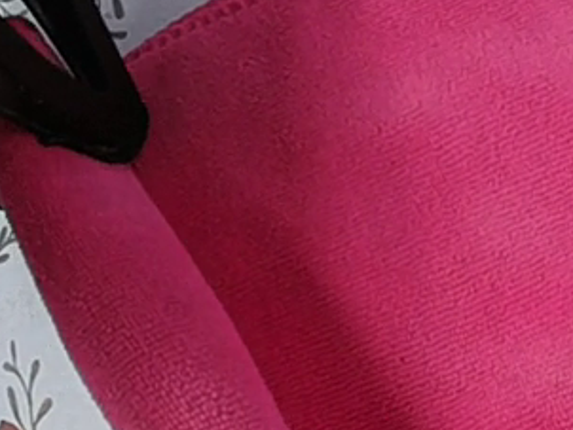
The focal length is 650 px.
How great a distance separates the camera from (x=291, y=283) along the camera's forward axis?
0.400 ft

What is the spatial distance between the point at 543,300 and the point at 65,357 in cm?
11.3

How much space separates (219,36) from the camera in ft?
0.480

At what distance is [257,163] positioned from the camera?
0.435 feet

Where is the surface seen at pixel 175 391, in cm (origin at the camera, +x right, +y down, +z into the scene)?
(-1.7, 2.6, 9.4)

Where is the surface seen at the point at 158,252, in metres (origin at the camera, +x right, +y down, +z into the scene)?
(-0.022, 0.007, 0.111)

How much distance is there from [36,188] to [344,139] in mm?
60

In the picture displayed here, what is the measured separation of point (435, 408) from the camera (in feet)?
0.346

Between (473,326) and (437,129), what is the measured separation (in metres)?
0.038

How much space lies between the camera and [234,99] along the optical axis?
0.139m

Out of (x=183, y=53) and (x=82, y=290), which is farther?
(x=183, y=53)

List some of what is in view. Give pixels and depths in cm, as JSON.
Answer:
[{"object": "pink towel", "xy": [556, 180], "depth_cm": 10.8}]

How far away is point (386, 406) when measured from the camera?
0.109m

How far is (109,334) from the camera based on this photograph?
0.323 feet

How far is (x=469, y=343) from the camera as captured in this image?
0.106 meters

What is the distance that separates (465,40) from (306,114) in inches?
1.40

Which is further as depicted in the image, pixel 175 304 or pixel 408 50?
pixel 408 50

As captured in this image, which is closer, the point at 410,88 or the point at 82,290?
the point at 82,290
